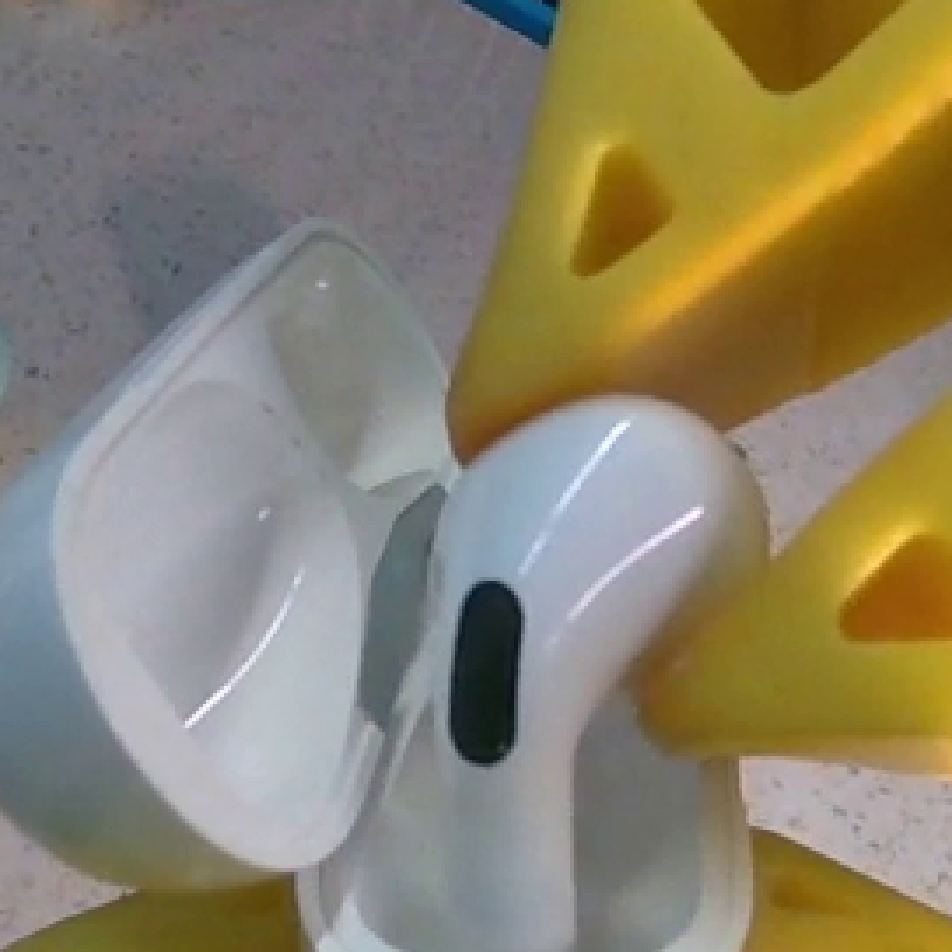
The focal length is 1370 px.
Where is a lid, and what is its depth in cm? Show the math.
Pixel: (176, 600)
Endpoints: (77, 424), (379, 726)
Size in pixels = sqrt((379 - 77)^2 + (726 - 424)^2) = 427 px
Real size: about 2.1 cm
Depth = focal length * real size / size in pixels = 1370 * 2.1 / 427 = 6.7 cm
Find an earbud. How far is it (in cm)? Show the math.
Pixel: (614, 512)
Endpoints: (442, 877), (664, 405)
Size in pixels = sqrt((664 - 442)^2 + (877 - 405)^2) = 522 px
Real size: about 2.4 cm
Depth = focal length * real size / size in pixels = 1370 * 2.4 / 522 = 6.3 cm
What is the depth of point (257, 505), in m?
0.073
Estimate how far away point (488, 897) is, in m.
0.060
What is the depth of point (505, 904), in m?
0.060
